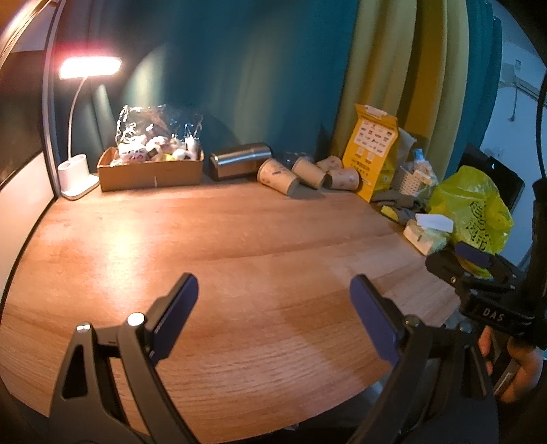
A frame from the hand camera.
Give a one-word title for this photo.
Tabletop
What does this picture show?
A wooden table with a lit lamp, a box holding a clear bag, a metallic cylinder, several brownish cylinders and some bags along its far and right edges, in front of blue and yellow curtains, with black gripper parts in the foreground.
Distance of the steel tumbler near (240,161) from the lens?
49.6cm
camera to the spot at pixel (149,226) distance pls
32.6cm
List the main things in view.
A table, a lit lamp, a brown box with a clear bag in it, a metallic cylinder, brownish cylinders, a yellow-orange package, a green bag, curtains and black gripper parts.
